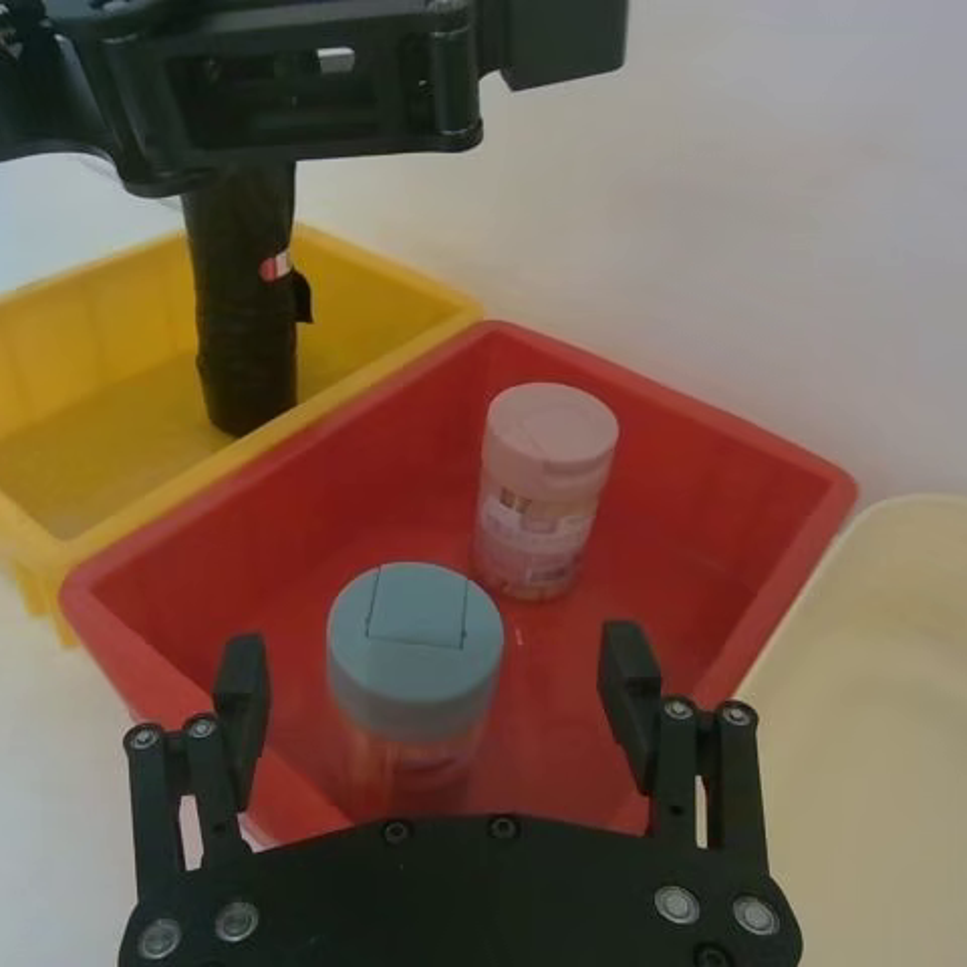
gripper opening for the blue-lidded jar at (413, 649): 45 mm
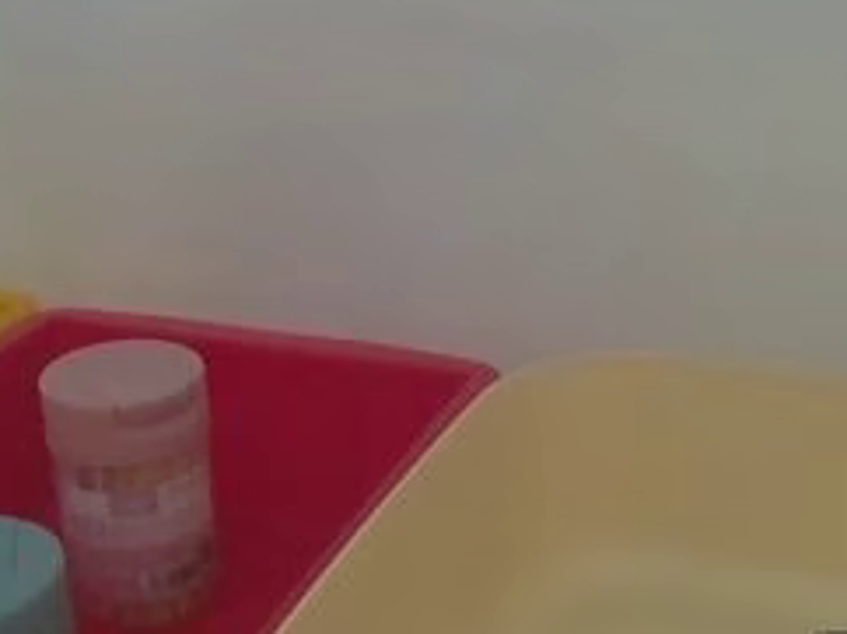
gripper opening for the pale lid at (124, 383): 47 mm
